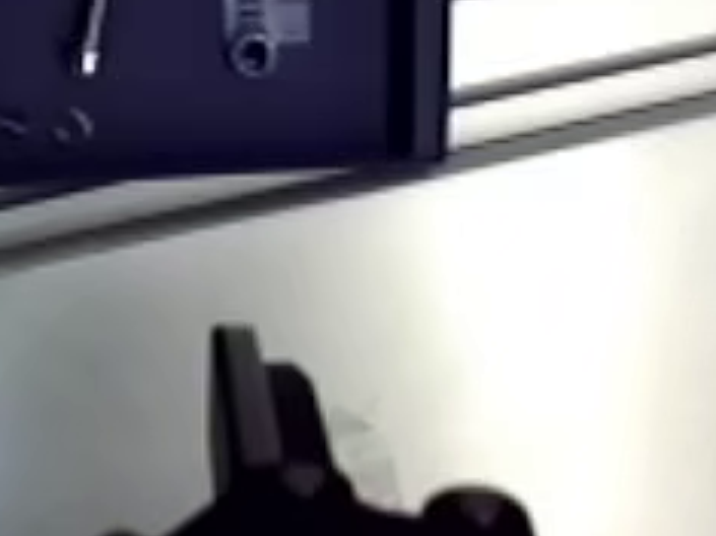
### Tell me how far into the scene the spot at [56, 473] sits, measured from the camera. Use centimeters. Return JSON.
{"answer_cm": 55.4}

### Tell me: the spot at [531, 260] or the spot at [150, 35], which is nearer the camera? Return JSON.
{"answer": "spot at [150, 35]"}

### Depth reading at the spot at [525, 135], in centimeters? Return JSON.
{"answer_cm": 54.2}

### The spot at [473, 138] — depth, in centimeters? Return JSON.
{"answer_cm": 53.7}

